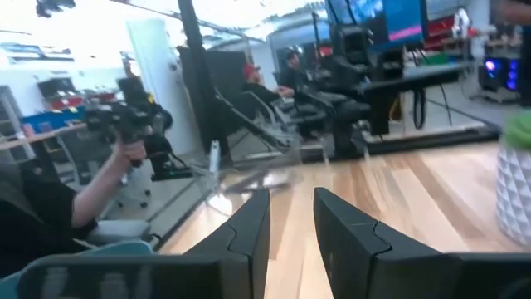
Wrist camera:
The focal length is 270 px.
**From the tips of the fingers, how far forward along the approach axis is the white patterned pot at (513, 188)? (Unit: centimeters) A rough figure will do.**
roughly 20 centimetres

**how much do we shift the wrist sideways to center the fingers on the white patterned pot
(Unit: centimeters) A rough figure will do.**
right 30 centimetres

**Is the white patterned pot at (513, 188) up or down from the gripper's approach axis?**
down

